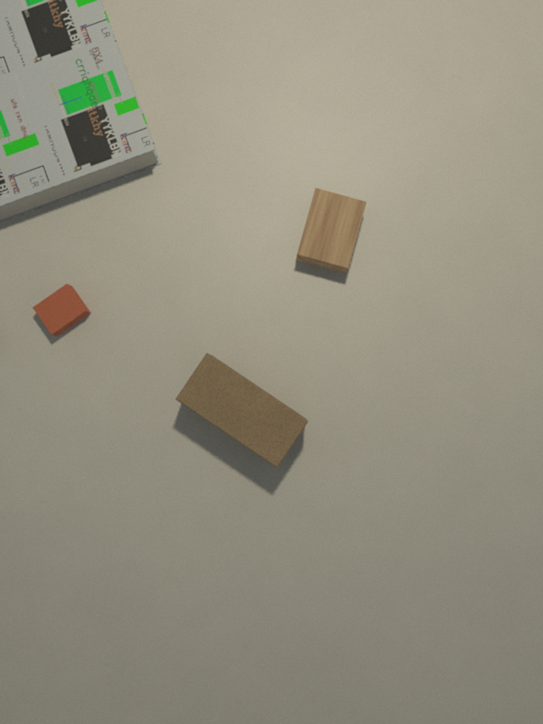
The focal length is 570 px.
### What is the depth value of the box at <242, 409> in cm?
38.6

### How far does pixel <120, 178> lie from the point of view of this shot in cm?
42.8

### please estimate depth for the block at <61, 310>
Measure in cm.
41.2

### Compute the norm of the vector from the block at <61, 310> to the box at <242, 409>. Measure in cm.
15.0

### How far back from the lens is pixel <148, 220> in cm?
42.7

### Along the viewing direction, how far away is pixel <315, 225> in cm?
40.8

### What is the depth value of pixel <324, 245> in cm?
40.7

